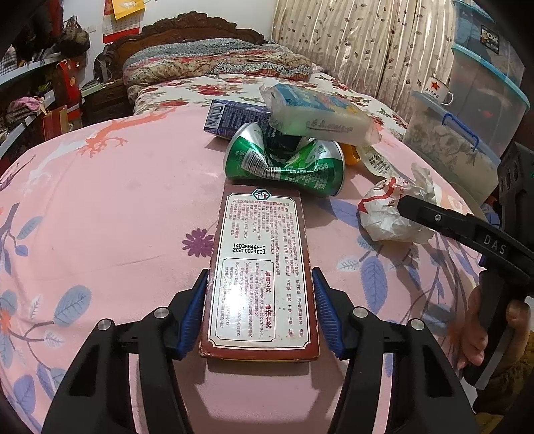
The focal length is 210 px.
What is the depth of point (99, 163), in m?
0.20
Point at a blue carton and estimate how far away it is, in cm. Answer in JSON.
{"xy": [230, 115], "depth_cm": 21.7}
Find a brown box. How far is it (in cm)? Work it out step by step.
Location: (260, 267)
Edges: (210, 269), (311, 277)
Apparent size = sqrt((311 - 210)^2 + (277 - 269)^2) = 101 px
Real size ≈ 5.7 cm
Depth = focal length * real size / apparent size = 210 * 5.7 / 101 = 11.9 cm
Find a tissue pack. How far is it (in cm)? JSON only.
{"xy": [317, 113], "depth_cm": 15.7}
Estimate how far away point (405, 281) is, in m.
0.15
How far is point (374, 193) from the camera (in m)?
0.17
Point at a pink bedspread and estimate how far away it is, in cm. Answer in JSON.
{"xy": [116, 217], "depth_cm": 15.0}
